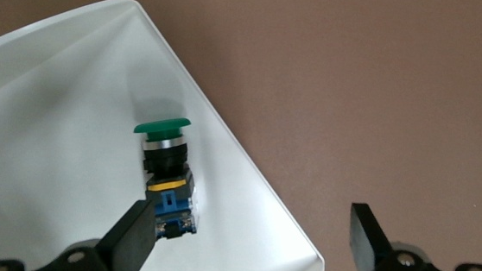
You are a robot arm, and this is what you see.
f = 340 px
The button near (168, 179): how far in front of the fingers, along the direction the hand points, in meters? 0.058
Give the horizontal offset in the image from the fingertips to the button near (168, 179). Measure in meters. left 0.062
